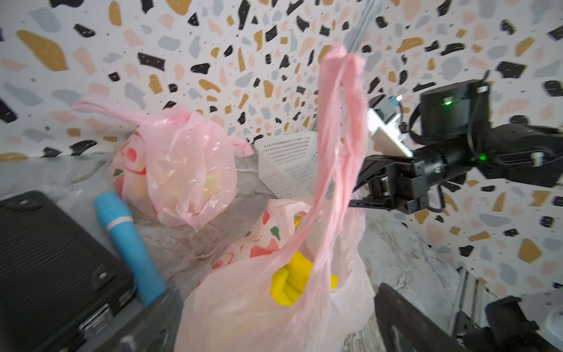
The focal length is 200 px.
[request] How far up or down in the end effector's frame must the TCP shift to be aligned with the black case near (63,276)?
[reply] 106 mm down.
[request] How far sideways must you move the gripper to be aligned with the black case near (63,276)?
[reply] 251 mm to the left.
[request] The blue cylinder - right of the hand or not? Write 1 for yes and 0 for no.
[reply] 0
